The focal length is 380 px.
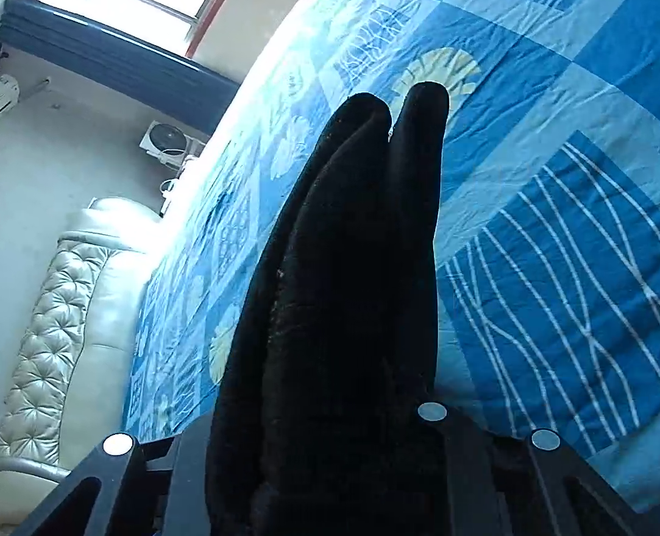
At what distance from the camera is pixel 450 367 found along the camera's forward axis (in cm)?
23.0

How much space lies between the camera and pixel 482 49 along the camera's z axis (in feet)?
0.950

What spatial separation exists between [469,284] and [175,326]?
0.925 m

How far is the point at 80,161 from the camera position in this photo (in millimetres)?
2355

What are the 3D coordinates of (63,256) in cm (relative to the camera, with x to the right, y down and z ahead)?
(-143.6, -4.5, 164.1)

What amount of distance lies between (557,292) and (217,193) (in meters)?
1.004

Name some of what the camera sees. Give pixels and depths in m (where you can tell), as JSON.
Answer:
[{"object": "sheet", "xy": [601, 146], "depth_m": 0.174}, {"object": "black pants", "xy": [345, 298]}, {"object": "padded cream headboard", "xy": [53, 347], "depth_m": 1.311}]

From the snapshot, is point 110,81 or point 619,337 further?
point 110,81

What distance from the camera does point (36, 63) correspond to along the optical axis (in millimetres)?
2271

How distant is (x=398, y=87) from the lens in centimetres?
39.9

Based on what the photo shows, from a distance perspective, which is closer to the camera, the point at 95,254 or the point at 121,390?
the point at 121,390

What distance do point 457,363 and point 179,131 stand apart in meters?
3.226

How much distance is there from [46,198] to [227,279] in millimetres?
2217

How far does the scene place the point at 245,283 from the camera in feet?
1.997

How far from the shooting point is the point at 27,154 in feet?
6.676

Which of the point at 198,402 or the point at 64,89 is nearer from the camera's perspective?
the point at 198,402

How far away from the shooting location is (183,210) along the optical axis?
1579mm

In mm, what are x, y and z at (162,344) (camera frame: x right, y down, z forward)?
(-522, 243, 1068)
